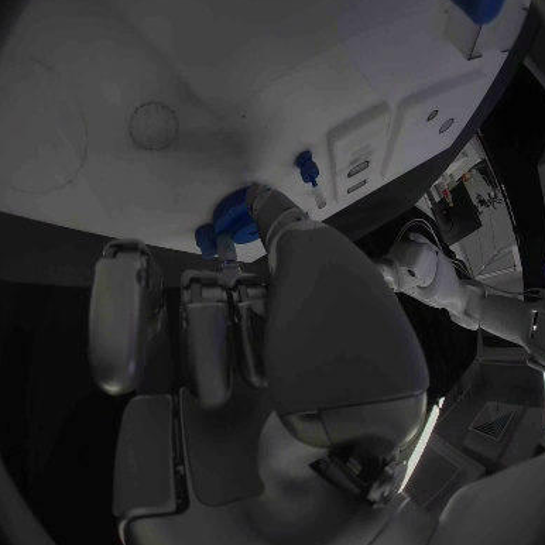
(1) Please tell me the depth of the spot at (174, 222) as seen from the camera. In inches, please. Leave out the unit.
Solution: 5
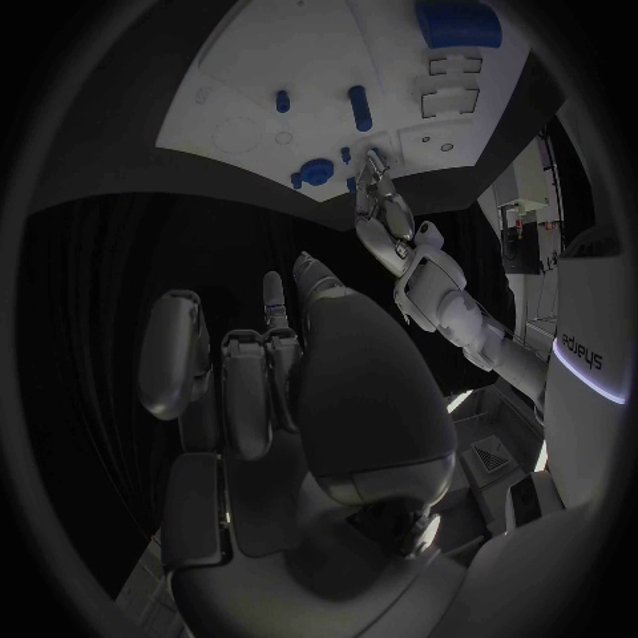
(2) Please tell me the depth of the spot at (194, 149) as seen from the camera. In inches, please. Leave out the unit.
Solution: 6
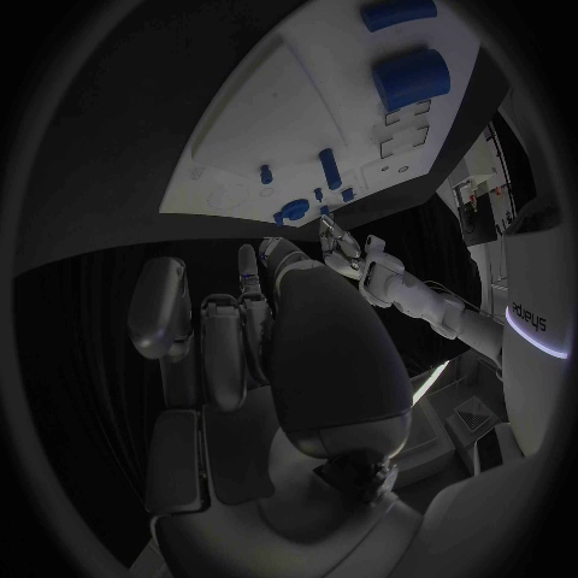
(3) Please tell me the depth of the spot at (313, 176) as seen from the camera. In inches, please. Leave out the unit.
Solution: 9
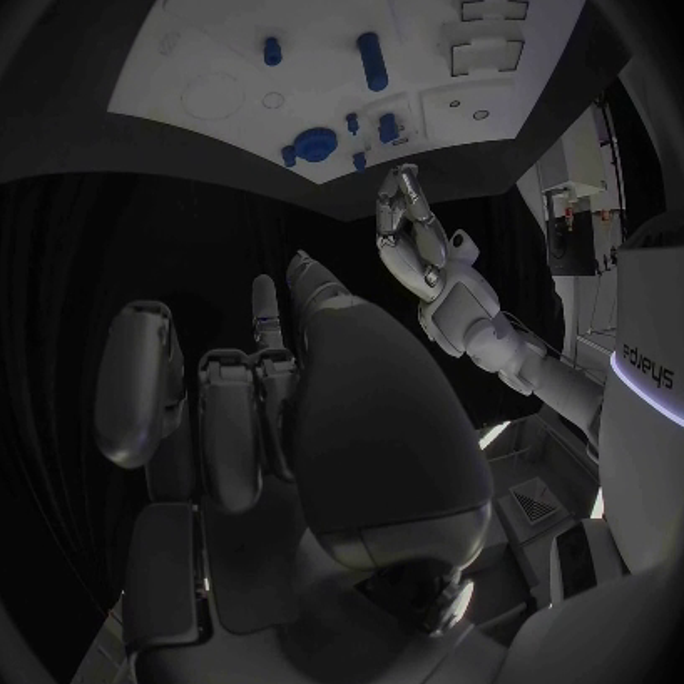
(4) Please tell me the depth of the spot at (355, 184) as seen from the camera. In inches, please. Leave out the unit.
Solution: 19
